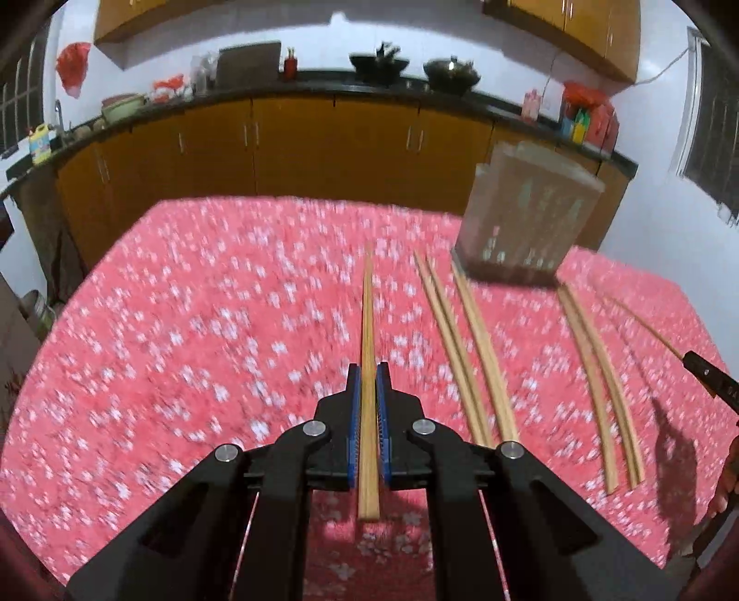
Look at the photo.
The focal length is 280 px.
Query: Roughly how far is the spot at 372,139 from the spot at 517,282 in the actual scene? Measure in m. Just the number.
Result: 1.139
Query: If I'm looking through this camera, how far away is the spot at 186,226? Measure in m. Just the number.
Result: 0.308
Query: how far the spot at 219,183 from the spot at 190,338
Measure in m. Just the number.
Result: 1.385
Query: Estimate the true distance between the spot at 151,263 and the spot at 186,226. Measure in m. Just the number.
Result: 0.078
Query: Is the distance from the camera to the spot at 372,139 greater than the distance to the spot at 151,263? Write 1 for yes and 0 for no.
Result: 1
